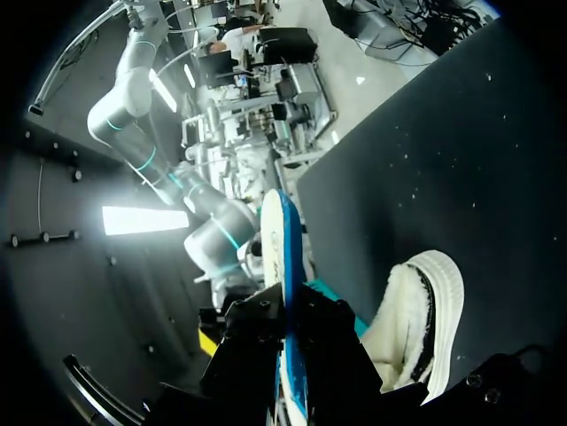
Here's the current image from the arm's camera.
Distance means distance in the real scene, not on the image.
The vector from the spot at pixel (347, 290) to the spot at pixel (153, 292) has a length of 3.2 meters.
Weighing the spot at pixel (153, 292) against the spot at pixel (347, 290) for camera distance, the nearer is the spot at pixel (347, 290).
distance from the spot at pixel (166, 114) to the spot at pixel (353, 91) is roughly 4.2 meters
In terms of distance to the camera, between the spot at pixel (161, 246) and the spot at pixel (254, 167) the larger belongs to the spot at pixel (254, 167).
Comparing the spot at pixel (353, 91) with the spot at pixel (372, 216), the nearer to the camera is the spot at pixel (372, 216).
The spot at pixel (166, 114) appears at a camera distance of 3.2 meters.
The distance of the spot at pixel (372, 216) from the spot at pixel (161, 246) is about 3.6 meters.
